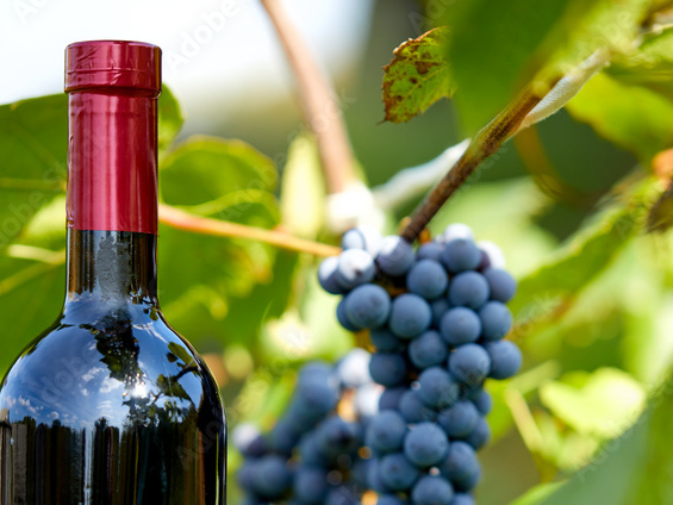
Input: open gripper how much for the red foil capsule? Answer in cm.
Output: 2.5
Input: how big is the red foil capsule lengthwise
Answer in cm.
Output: 5.7
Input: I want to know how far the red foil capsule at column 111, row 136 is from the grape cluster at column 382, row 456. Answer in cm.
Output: 15.5
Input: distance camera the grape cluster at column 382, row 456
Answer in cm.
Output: 42.7
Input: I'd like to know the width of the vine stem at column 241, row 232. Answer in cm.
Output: 0.5
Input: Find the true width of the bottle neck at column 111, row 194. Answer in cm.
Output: 2.7
